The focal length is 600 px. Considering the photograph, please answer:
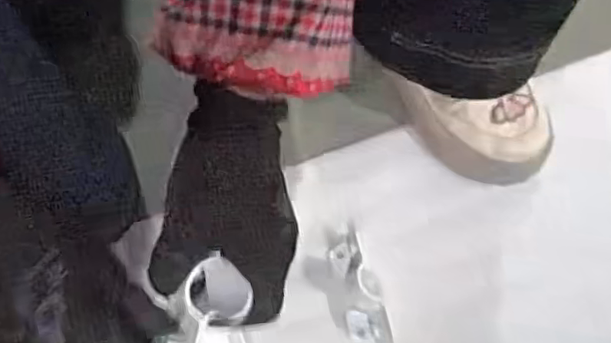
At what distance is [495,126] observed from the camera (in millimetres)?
490

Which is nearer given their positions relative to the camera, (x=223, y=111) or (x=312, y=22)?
(x=312, y=22)

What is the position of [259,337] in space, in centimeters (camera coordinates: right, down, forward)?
(-3.6, 12.8, 46.3)

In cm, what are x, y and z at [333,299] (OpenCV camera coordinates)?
(2.2, 10.2, 48.0)

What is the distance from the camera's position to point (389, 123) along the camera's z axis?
562mm

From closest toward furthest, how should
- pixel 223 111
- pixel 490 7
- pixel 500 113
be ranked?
pixel 223 111
pixel 490 7
pixel 500 113

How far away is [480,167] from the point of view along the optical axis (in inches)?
19.96

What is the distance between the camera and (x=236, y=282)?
0.344 meters

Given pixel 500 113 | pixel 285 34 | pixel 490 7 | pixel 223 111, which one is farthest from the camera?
pixel 500 113

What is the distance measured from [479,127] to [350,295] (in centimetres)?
16.7

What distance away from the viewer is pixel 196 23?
0.865ft

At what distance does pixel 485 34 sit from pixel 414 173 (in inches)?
5.66

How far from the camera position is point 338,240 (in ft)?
1.644

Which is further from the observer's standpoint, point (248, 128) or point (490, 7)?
point (490, 7)

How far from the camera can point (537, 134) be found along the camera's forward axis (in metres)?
0.492

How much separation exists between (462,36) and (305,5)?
0.246 meters

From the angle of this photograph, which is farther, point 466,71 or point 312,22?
point 466,71

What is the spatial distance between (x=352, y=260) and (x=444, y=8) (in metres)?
0.208

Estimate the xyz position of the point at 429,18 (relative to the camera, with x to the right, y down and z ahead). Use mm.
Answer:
(97, -120, 484)

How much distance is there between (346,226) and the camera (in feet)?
1.660

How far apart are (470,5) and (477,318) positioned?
0.252 meters

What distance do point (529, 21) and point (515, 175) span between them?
13.0 centimetres

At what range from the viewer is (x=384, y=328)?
0.459m
